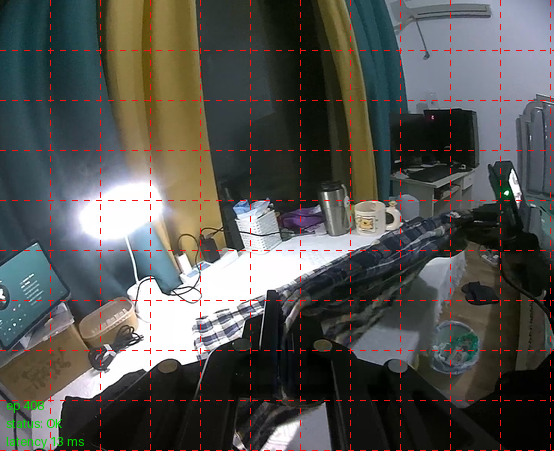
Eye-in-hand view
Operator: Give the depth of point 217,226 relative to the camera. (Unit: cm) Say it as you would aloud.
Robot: seventy-two centimetres
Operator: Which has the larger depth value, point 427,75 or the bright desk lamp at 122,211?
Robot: point 427,75
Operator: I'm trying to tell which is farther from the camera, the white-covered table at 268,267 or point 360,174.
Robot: point 360,174
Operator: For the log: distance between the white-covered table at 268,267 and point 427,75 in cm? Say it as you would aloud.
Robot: two hundred nine centimetres
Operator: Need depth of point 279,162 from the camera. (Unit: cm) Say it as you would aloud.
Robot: ninety-one centimetres
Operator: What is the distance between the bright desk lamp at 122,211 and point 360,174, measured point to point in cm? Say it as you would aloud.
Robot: eighty-nine centimetres
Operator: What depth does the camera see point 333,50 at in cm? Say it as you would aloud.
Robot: eighty centimetres
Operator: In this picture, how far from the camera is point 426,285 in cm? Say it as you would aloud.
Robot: forty-three centimetres
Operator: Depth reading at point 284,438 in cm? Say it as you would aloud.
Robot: twenty-two centimetres
